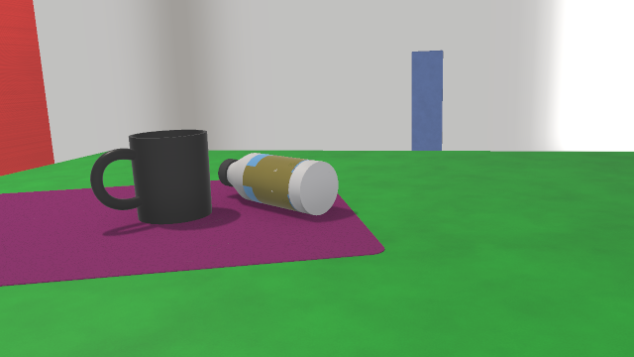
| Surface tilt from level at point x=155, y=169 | 89 deg |
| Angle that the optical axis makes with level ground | 11 deg |
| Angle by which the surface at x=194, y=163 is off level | 89 deg |
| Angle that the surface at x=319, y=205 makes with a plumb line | 0 deg |
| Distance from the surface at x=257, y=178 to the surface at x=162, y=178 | 3.5 in |
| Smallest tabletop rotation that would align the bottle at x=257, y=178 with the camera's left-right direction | 45 deg |
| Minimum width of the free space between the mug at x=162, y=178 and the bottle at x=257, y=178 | 1.0 in |
